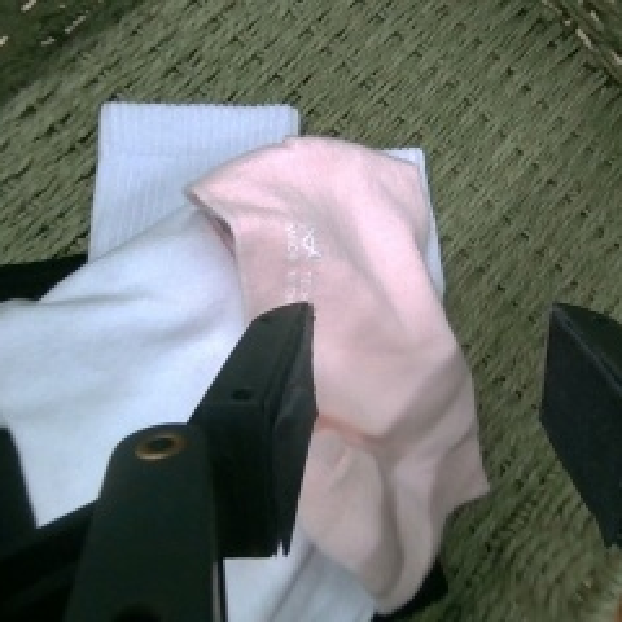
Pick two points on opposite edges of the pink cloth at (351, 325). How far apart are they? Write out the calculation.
Actual size ≈ 13.6 cm
Edges: (289, 140), (432, 562)
Size in the image = √((432 − 289)² + (562 − 140)²) = 446 px
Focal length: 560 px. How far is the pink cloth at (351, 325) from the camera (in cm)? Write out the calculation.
Distance = focal length × actual size ÷ size in the image = 560 × 13.6 ÷ 446 = 17.1 cm
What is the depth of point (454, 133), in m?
0.232
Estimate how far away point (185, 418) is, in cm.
16.3
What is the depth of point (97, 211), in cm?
19.0
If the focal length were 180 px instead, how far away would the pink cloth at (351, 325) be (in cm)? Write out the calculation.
Distance = focal length × actual size ÷ size in the image = 180 × 13.6 ÷ 446 = 5.5 cm
